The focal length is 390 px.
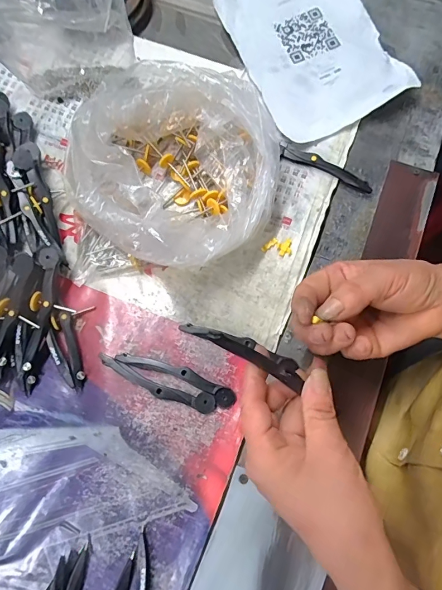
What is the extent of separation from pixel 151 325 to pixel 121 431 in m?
0.097

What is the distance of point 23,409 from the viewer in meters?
0.346

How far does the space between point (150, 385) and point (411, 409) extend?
0.783 ft

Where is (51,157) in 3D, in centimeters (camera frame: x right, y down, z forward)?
(-17.6, -14.2, 39.9)

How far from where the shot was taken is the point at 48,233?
0.364 m

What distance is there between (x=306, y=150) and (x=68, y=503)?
1.285 ft

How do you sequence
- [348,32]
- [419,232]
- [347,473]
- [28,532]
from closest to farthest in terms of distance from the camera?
[347,473]
[28,532]
[419,232]
[348,32]

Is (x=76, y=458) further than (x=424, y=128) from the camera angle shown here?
No

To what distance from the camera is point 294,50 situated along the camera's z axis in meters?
0.417

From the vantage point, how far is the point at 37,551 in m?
0.323

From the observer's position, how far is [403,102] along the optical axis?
0.401 metres

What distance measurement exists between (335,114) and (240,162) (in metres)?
0.130

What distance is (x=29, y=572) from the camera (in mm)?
317

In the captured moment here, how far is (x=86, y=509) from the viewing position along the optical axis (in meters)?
0.328

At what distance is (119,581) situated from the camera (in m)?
0.313

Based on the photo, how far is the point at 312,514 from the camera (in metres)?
0.223

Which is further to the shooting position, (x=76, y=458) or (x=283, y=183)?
(x=283, y=183)

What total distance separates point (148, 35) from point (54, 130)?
0.487ft

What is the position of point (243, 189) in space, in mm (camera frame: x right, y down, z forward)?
(20, -93, 341)

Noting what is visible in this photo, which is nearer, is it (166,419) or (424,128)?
(166,419)

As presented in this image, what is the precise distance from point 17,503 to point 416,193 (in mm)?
463

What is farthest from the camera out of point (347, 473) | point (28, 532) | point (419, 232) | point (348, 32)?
point (348, 32)

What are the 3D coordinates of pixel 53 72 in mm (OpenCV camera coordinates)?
(-177, -235, 409)
